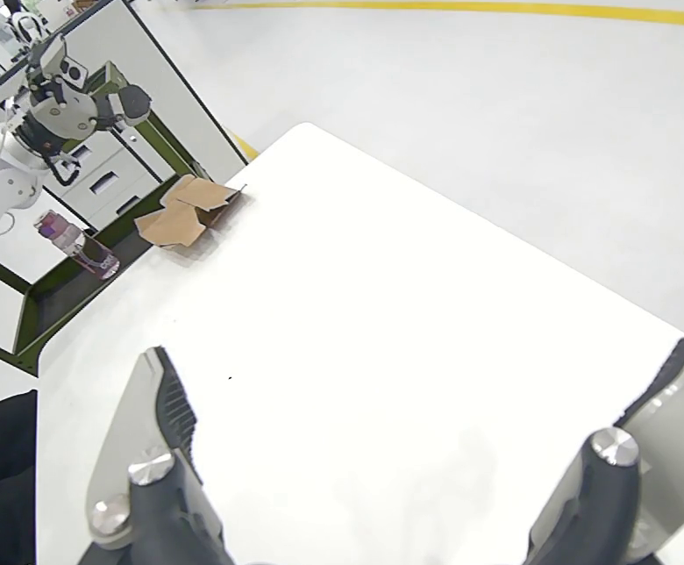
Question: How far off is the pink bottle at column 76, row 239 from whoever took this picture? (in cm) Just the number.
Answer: 106.4

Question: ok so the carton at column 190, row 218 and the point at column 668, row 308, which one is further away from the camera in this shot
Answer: point at column 668, row 308

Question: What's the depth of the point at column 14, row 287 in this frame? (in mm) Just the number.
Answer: 1138

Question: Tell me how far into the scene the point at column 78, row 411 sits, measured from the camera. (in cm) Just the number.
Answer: 56.3

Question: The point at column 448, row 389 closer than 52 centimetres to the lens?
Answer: yes

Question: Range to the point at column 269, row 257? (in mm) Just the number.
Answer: 557

